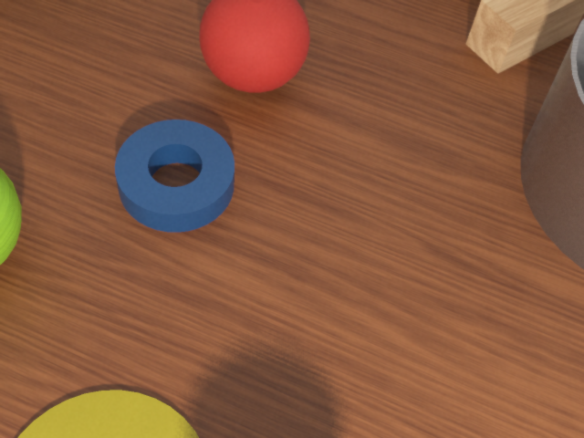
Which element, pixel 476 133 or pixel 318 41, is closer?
pixel 476 133

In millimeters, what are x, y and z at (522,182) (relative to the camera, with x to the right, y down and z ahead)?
(147, -24, 500)

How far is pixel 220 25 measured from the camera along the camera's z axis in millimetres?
479

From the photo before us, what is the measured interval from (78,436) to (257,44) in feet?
0.807

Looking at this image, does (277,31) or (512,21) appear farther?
(512,21)

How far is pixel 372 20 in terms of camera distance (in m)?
0.573

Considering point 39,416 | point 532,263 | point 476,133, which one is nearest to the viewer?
point 39,416

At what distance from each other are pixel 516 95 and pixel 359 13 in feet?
0.424

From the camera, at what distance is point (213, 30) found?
482mm

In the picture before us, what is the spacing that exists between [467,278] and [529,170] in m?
0.084

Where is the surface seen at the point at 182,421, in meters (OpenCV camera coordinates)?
(-0.056, 0.102, 0.395)

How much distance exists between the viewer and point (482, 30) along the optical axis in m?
0.546

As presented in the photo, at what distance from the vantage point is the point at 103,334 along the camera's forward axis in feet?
1.385

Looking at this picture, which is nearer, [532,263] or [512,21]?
[532,263]

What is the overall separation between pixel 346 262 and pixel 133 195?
0.129 metres

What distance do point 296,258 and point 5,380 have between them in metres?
0.170

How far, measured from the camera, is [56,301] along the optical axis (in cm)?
43.1

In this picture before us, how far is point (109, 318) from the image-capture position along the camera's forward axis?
1.403 ft

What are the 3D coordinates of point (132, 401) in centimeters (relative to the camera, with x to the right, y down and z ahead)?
(-8.1, 9.3, 39.9)

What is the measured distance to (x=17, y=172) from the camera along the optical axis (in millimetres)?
476

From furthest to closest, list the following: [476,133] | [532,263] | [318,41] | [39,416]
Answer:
[318,41] > [476,133] > [532,263] > [39,416]

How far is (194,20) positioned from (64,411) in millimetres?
294

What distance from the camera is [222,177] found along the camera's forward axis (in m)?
0.462
